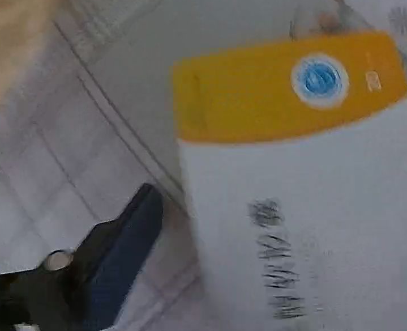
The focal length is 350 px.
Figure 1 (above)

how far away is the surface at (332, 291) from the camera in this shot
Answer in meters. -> 0.09
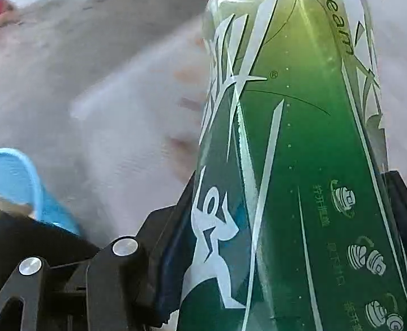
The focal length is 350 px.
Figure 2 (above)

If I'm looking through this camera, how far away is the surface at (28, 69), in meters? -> 0.98
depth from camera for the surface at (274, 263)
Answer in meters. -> 0.08
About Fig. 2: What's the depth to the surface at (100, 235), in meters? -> 0.73
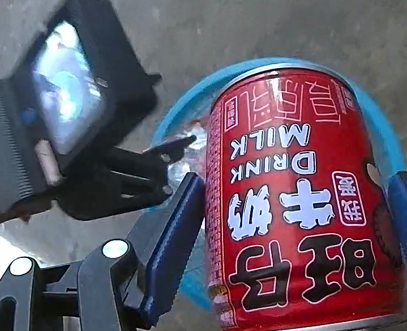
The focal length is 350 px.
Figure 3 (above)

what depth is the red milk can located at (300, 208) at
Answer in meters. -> 0.09
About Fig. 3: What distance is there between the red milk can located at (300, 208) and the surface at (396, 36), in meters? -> 0.47
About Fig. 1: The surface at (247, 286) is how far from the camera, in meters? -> 0.09
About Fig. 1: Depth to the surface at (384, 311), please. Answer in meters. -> 0.09
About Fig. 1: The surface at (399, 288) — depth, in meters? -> 0.09
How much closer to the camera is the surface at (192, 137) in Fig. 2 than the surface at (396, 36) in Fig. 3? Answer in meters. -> 0.18
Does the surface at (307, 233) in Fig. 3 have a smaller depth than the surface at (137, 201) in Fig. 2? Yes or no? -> yes
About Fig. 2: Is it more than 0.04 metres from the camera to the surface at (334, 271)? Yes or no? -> yes
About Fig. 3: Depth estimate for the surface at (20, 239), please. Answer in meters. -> 0.56
